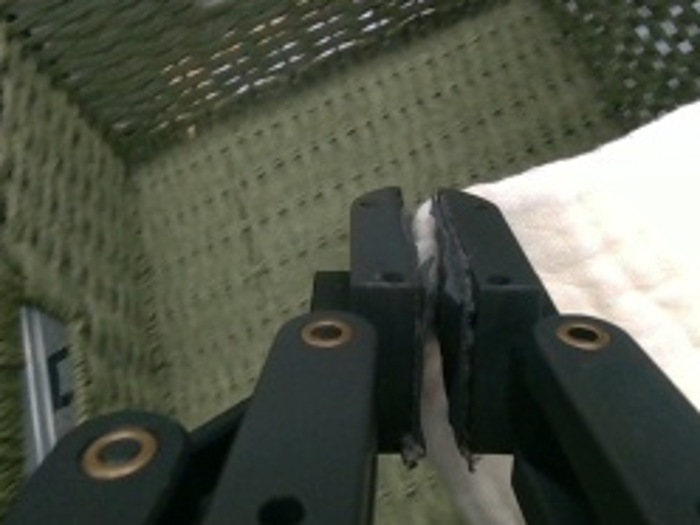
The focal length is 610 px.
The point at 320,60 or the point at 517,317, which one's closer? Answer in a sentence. The point at 517,317 is closest.
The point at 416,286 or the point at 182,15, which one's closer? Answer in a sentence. The point at 416,286 is closest.
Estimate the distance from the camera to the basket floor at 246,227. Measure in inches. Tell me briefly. 12.6 inches from the camera.
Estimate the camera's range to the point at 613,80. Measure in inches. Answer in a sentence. Its depth is about 11.0 inches.
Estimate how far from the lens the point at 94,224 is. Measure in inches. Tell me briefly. 11.5 inches or so.
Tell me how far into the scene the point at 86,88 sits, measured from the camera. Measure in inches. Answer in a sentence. It's 12.6 inches away.
